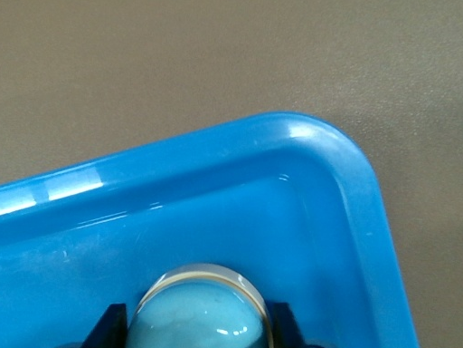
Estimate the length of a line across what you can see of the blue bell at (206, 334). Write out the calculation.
True span ≈ 5.7 cm
Edges: (127, 334), (272, 334)
Span in the image = 272 − 127 = 145 px
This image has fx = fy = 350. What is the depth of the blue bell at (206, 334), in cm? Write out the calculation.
Depth = focal length × true span / span in the image = 350 × 5.7 / 145 = 13.8 cm
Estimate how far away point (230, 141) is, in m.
0.129
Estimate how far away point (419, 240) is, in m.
0.156
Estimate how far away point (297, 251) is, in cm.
15.6
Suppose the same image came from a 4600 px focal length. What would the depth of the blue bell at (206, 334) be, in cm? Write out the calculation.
Depth = focal length × true span / span in the image = 4600 × 5.7 / 145 = 180.8 cm
